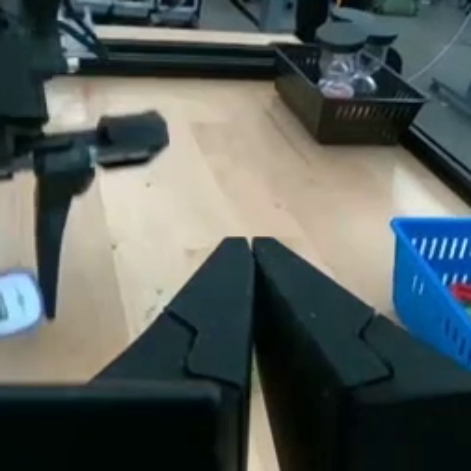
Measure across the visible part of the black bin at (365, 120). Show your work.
Physical size ≈ 14.7 cm
Edges: (275, 82), (411, 122)
Size in pixels = √((411 − 275)² + (122 − 82)²) = 142 px
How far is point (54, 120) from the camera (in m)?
0.552
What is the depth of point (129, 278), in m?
0.371
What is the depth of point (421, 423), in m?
0.043
